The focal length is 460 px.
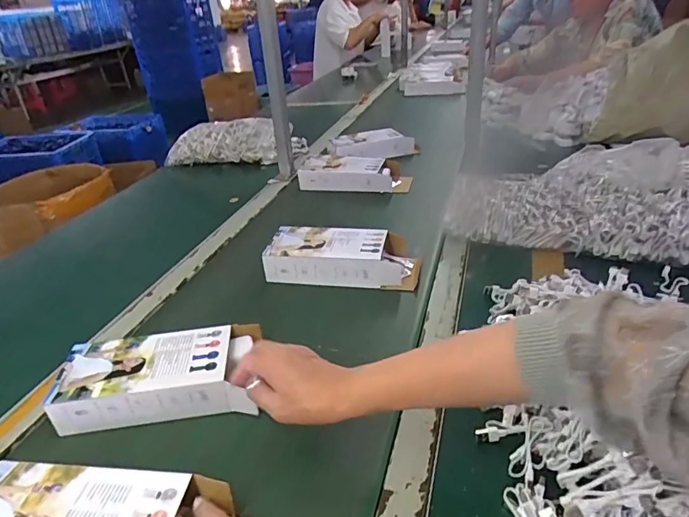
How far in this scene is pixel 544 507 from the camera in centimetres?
37.8

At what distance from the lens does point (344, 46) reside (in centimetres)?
257.0

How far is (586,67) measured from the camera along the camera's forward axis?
1704 mm

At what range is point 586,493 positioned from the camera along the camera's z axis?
0.39 m

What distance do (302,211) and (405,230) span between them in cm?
23.8

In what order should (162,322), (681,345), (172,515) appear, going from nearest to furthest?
(681,345), (172,515), (162,322)

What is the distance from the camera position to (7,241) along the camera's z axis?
1.96 meters

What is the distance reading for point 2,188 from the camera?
2.06m

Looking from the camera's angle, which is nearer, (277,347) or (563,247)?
(277,347)

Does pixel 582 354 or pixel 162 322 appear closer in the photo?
pixel 582 354

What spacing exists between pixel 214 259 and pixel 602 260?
651 millimetres

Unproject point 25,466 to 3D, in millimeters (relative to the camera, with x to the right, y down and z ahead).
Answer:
(-291, 190, 420)

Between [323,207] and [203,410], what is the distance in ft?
2.03

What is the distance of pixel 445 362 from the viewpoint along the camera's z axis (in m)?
0.37

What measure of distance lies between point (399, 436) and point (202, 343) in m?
0.26

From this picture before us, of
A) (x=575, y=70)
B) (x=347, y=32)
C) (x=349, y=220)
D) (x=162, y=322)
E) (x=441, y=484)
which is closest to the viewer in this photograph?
(x=441, y=484)

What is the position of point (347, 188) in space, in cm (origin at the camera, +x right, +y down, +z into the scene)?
(0.6, -15.9, 104.2)

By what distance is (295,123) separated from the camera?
1900mm

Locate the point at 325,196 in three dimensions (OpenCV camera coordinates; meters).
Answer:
(-0.044, -0.142, 1.057)

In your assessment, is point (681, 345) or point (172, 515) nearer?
point (681, 345)

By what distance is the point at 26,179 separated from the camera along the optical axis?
7.069ft

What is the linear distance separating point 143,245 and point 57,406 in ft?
1.56

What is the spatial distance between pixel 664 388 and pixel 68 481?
466mm
